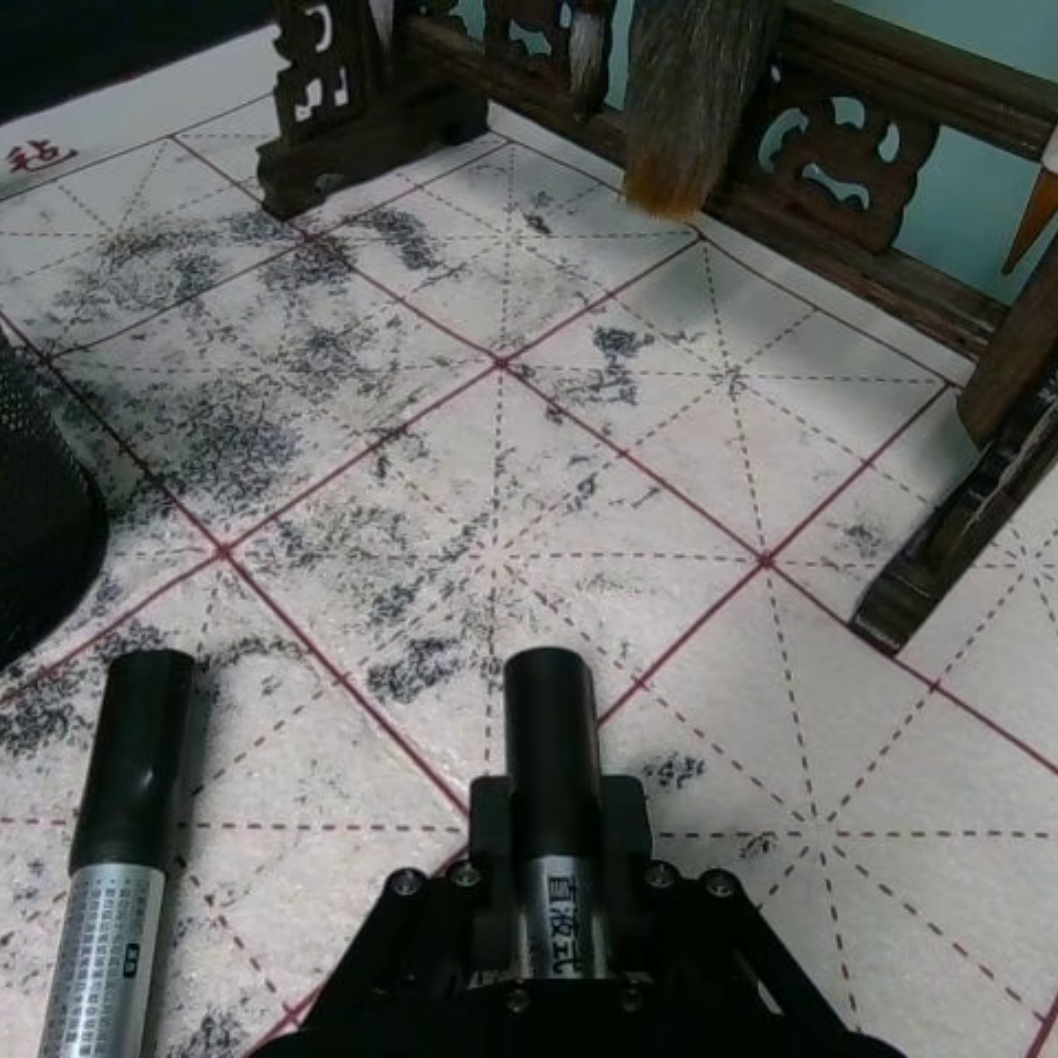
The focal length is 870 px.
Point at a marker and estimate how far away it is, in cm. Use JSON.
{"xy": [120, 849], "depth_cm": 16.3}
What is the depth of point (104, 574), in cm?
22.0
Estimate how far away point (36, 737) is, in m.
0.193
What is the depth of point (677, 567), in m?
0.223
